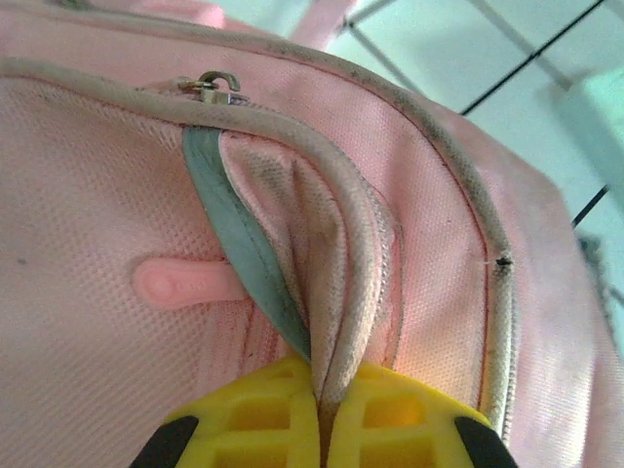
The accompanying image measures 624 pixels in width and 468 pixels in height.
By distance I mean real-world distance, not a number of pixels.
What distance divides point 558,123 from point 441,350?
0.814ft

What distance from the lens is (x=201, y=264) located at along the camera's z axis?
0.09 m

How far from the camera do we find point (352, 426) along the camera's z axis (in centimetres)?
6.1

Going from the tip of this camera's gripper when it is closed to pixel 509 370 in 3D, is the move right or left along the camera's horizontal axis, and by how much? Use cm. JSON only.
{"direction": "right", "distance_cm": 4.5}

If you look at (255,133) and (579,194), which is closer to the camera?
(255,133)

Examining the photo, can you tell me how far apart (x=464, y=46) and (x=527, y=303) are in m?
0.23

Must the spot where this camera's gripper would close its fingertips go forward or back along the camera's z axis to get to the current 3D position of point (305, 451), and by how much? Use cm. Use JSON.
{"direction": "back", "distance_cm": 3.8}

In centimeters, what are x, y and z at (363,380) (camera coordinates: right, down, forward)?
(1.1, 2.9, 7.8)

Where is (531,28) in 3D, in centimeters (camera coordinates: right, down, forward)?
(16.7, -15.6, 28.8)

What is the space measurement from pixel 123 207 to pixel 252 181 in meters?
0.03

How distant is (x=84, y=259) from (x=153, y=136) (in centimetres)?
3.5

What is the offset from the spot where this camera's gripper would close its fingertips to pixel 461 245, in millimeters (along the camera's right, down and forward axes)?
(36, -32, 2)

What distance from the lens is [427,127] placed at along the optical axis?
0.339ft

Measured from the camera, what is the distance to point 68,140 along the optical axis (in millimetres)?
97

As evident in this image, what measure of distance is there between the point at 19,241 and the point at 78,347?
1.18 inches

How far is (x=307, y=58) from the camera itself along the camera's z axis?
11.4cm

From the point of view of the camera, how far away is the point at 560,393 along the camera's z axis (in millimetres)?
108

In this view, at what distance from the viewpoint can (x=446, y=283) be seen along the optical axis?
94 millimetres

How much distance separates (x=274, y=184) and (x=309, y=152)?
0.01 m

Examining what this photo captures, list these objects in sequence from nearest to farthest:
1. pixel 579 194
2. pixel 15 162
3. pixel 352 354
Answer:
pixel 352 354 < pixel 15 162 < pixel 579 194

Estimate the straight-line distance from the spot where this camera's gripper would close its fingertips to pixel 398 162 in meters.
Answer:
0.06

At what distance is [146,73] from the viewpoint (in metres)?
0.11

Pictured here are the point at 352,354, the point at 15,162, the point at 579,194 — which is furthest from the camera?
the point at 579,194

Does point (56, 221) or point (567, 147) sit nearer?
point (56, 221)

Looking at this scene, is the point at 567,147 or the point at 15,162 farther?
the point at 567,147

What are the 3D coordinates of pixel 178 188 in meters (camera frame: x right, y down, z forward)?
(-0.032, -0.012, 0.094)

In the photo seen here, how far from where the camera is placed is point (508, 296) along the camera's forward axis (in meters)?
0.09
